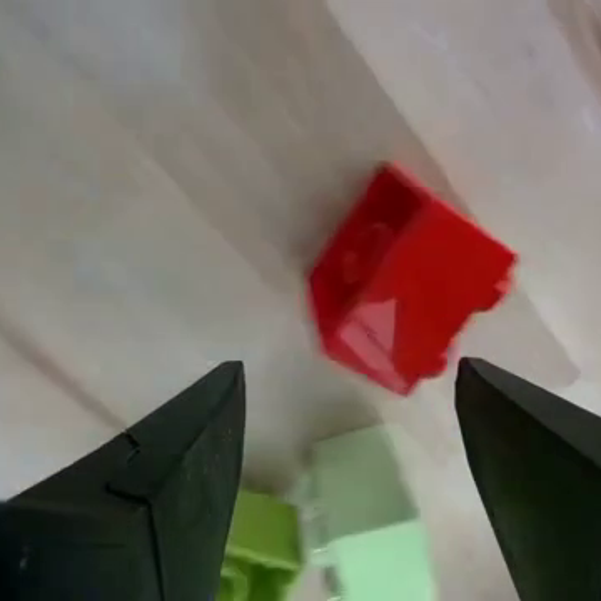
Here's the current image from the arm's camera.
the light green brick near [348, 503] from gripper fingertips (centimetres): 2.8
